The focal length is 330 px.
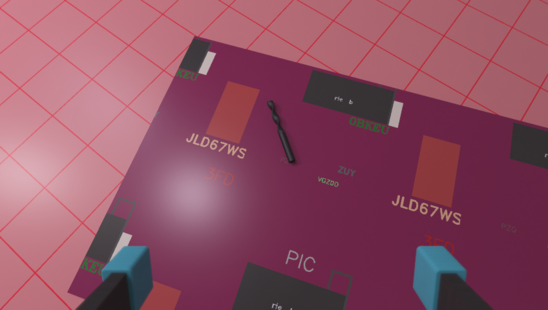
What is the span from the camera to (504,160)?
12.15 inches

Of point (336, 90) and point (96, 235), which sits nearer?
point (96, 235)

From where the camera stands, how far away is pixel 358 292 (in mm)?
273

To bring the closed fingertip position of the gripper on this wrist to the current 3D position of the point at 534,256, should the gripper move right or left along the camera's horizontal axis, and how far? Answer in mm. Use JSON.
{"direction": "right", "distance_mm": 215}

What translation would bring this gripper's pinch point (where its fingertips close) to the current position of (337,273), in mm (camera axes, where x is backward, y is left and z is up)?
(-159, -50, -59)

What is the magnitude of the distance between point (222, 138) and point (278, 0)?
0.594 ft

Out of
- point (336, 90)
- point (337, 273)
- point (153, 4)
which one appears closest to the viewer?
point (337, 273)

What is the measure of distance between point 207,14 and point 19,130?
229 millimetres

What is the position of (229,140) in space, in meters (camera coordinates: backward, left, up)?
(-0.322, 0.043, 0.014)

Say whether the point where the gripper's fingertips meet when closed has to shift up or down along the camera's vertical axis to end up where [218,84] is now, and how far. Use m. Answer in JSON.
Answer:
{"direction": "up", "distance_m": 0.113}

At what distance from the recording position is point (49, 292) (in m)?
0.28

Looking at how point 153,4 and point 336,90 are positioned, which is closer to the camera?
point 336,90

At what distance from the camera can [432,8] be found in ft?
1.23

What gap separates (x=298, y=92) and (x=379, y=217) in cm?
14.4

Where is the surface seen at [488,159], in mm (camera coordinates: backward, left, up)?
(-309, -199, -4)

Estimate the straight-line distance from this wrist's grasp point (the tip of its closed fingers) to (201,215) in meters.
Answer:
0.19

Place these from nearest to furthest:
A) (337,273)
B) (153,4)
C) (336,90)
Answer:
(337,273), (336,90), (153,4)

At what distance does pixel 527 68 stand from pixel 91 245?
45.8cm

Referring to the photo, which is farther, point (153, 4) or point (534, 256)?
point (153, 4)

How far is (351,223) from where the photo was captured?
0.29m

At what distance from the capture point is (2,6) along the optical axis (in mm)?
389

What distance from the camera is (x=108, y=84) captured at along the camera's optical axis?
0.35 m

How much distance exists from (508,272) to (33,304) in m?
0.40

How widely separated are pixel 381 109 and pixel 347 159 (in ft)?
0.21

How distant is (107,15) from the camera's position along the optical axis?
381 millimetres

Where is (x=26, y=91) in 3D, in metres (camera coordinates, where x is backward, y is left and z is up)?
(-0.349, 0.259, 0.067)

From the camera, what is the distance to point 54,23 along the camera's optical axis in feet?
1.24
